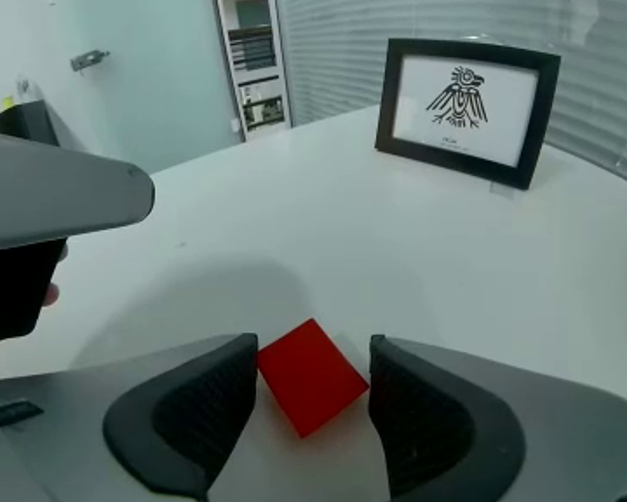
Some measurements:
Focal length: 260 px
As seen in the photo, which lies farther from the camera: the spot at (415, 121) or the red block seen at (314, 382)?
The spot at (415, 121)
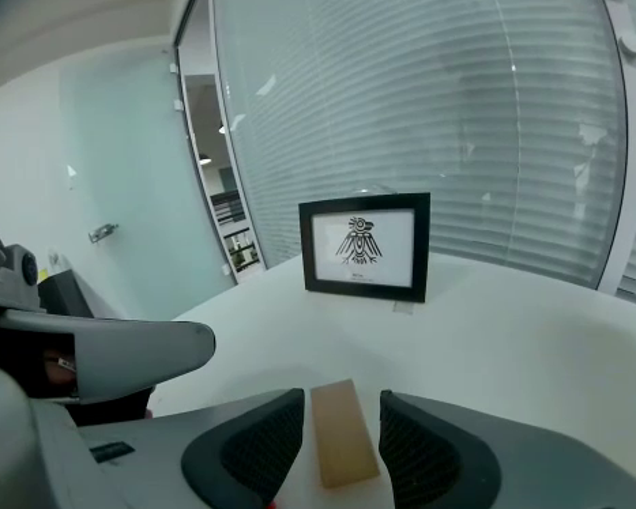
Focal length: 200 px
As seen in the photo, which lies farther from the camera: the spot at (268, 163) or the spot at (354, 155)?
The spot at (268, 163)
